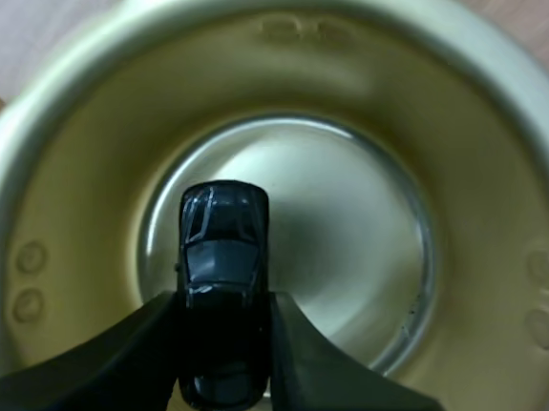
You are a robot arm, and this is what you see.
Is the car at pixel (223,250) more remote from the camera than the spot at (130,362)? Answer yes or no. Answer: yes
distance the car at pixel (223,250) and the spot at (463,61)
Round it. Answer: around 7cm
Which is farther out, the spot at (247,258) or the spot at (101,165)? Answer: the spot at (101,165)
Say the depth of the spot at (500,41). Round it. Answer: around 8cm
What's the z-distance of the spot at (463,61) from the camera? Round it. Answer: around 8cm
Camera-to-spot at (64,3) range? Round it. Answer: around 17cm
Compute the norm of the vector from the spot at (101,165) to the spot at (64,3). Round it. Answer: around 9cm
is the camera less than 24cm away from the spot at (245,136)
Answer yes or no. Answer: yes
